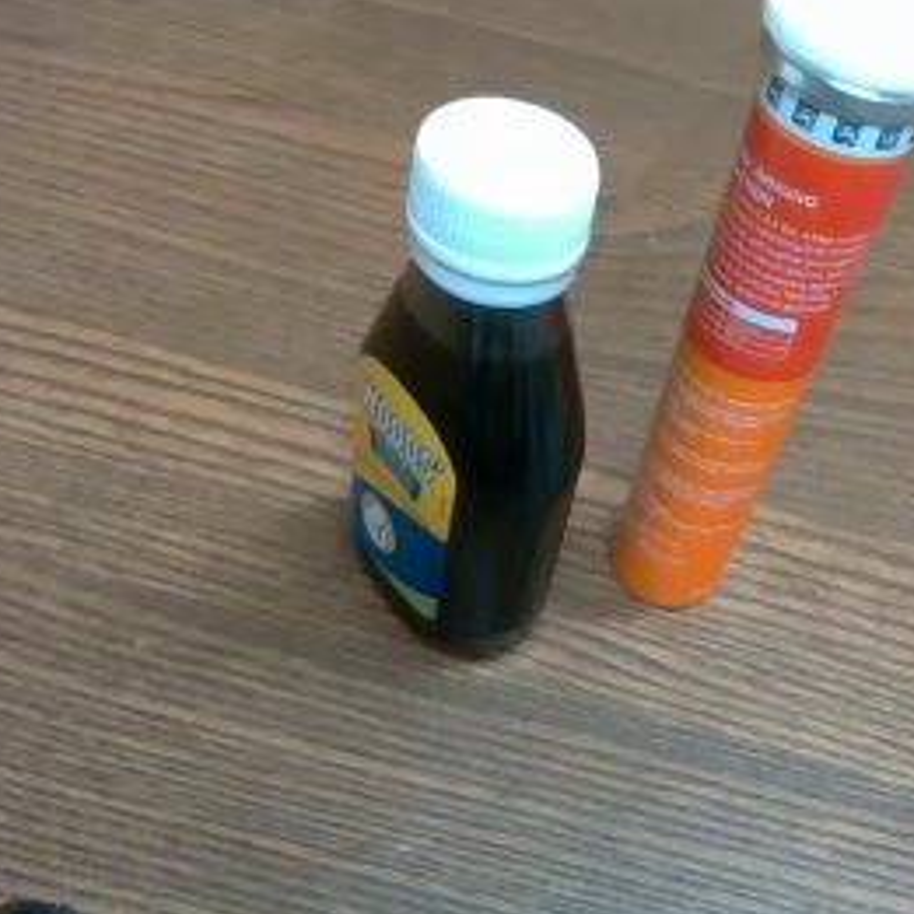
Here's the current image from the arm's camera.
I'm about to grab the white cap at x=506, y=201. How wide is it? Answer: Approximately 0.028 meters.
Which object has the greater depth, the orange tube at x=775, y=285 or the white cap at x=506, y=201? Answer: The orange tube, I'd say.
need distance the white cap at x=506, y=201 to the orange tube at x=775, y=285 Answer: Roughly 0.052 meters.
